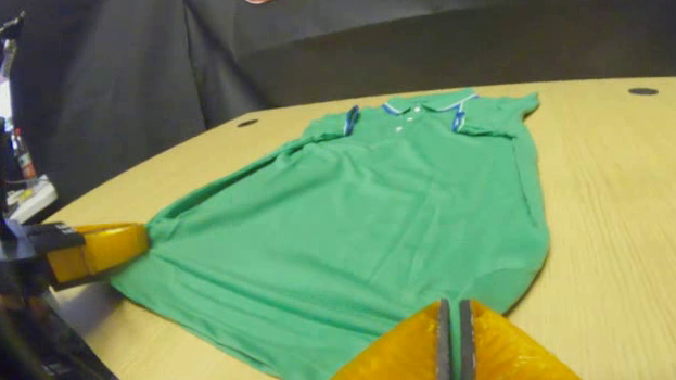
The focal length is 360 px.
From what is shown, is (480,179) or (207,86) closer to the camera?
(480,179)

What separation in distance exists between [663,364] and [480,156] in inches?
10.99

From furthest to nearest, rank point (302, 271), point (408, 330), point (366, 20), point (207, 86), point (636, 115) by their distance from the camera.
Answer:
point (207, 86), point (366, 20), point (636, 115), point (302, 271), point (408, 330)

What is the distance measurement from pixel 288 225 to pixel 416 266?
0.438 ft

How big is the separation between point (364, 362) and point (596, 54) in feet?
2.27

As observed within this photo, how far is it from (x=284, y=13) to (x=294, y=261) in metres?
0.79

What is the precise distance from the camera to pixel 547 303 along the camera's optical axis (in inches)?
5.78

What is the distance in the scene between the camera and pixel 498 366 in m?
0.09

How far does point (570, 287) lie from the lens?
0.486 feet

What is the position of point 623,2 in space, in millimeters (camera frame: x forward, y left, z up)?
(372, -483, 390)

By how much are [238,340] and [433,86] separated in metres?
0.68

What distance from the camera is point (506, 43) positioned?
1.825 feet

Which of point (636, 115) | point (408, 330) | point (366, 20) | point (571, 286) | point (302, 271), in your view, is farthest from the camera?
point (366, 20)

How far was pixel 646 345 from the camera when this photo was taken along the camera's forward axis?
9.4 centimetres

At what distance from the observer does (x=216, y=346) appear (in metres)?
0.19

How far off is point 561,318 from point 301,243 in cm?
19.5

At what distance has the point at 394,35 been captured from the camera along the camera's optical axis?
2.188 ft

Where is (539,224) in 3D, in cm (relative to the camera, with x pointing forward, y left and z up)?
(19.5, -12.8, -2.8)

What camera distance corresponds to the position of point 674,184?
174mm

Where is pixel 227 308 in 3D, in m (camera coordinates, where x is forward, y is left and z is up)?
(0.220, 0.084, -0.092)

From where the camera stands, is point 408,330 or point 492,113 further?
point 492,113

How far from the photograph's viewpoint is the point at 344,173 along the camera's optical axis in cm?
37.4
